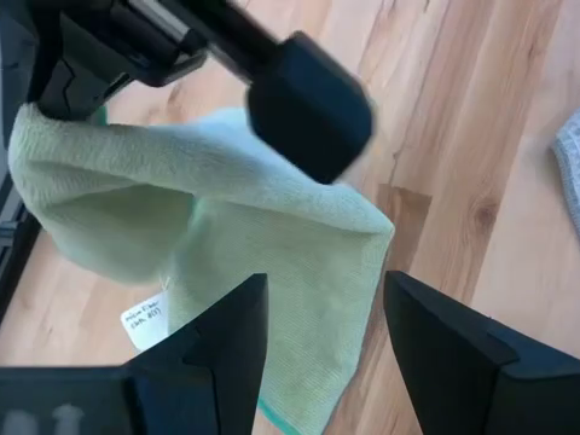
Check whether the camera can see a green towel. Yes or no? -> yes
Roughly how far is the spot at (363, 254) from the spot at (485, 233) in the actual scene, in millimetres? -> 83 millimetres
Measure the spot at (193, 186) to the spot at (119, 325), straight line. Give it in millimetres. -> 242 millimetres
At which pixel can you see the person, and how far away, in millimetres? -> not in this picture
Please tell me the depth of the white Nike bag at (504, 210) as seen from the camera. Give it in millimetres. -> not in frame
